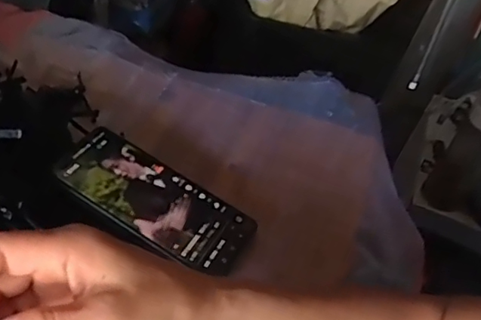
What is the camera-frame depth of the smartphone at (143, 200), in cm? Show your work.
Edge pixels: (72, 152), (240, 257)
True span across the view ≈ 16.1 cm
Span in the image = √((240 - 72)² + (257 - 152)²) = 198 px
Focal length ≈ 540 px
Distance from the camera = focal length × true span / span in the image = 540 × 16.1 / 198 = 43.9 cm
